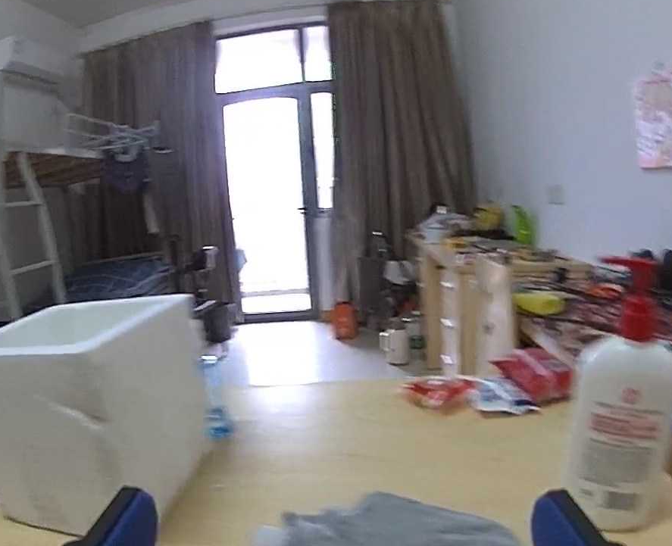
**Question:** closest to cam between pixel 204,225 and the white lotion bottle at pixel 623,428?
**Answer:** The white lotion bottle at pixel 623,428, by the look of it.

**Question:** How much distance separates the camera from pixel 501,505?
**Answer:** Depth: 31.4 centimetres.

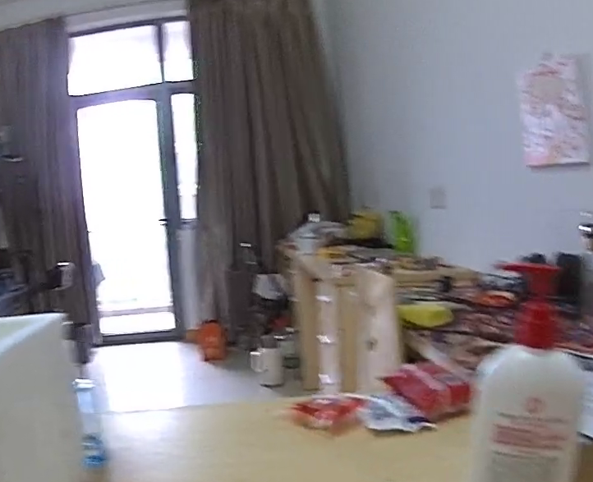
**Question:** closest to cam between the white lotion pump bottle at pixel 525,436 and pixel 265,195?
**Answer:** The white lotion pump bottle at pixel 525,436, by the look of it.

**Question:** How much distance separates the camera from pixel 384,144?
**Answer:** Depth: 286.7 centimetres.

